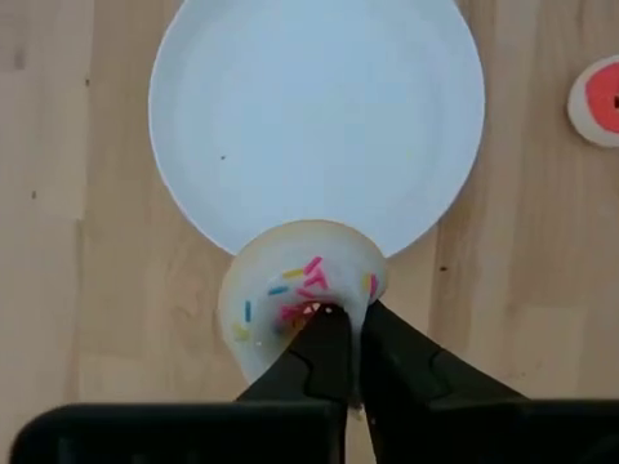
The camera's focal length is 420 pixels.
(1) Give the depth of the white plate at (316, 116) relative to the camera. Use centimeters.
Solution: Depth: 26.1 cm.
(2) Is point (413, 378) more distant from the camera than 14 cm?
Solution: No.
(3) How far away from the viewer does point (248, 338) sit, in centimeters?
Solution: Around 11.0 cm.
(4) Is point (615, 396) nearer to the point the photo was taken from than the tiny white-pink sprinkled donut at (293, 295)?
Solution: No.
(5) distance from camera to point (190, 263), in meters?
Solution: 0.286 m, roughly.
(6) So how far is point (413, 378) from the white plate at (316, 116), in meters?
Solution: Estimated: 0.218 m.
